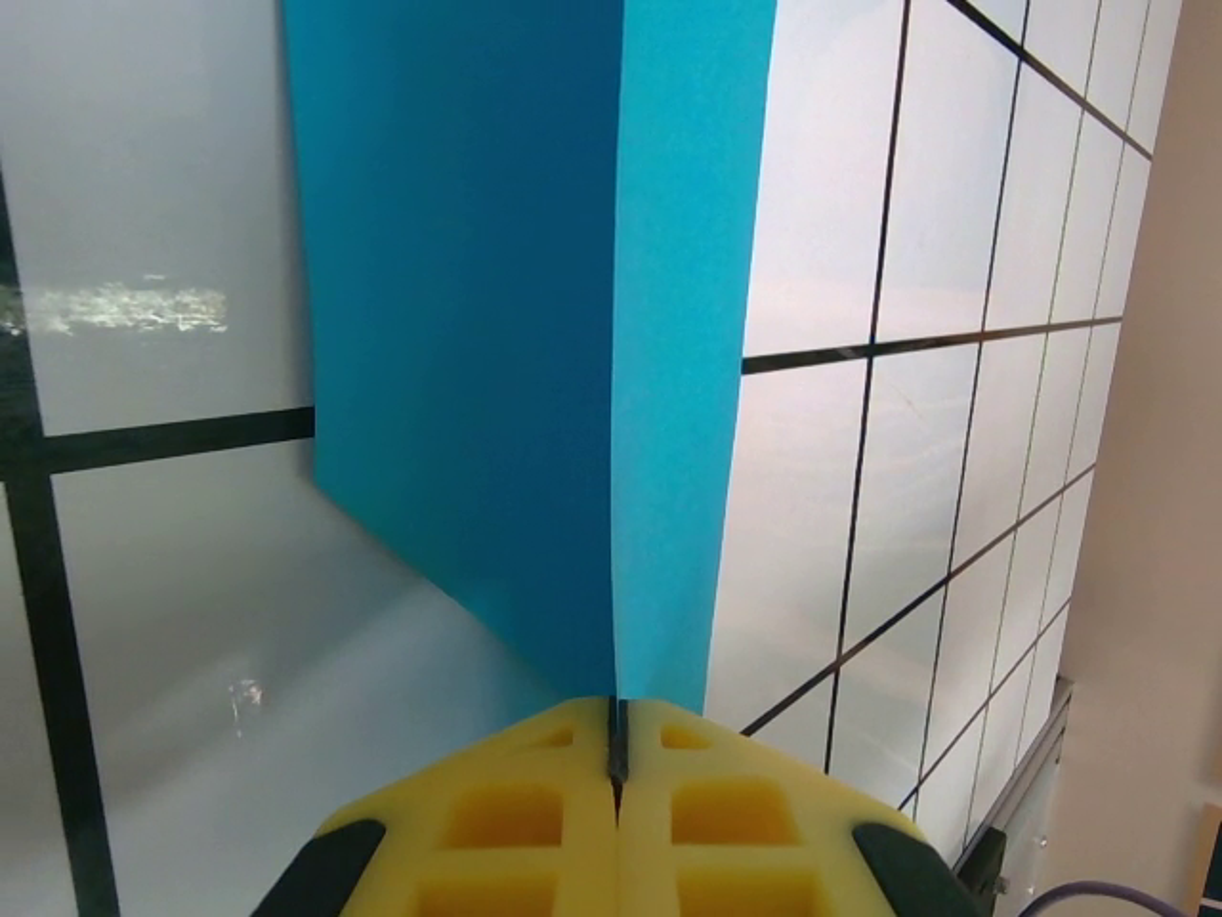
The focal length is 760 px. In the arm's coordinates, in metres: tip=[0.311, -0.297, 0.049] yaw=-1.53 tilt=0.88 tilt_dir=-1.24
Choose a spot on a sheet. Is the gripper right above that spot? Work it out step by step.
Sheet: at (495, 344)
Going straight down, the gripper lands at: (429, 641)
Error right in the image ≈ -0.008 m (measured parallel to the ground, though from here the point appears right of the landing spot)
Error up in the image ≈ 0.048 m
Image right, in the arm's axes = (cos(yaw), sin(yaw)) = (cos(-1.53), sin(-1.53)) = (0.041, -0.999)
Image up, in the arm's axes = (-sin(yaw), cos(yaw)) = (0.999, 0.041)
Move = error right × image right + error up × image up = -0.008 × (0.041, -0.999) + 0.048 × (0.999, 0.041) = (0.048, 0.010) m
Target = tip + move = (0.311, -0.297) + (0.048, 0.010) = (0.359, -0.287) m
Length of the move = √(0.048² + 0.010²) = 0.049 m
Lined up (within 0.02 m)? 0.049 ≥ 0.02, so no
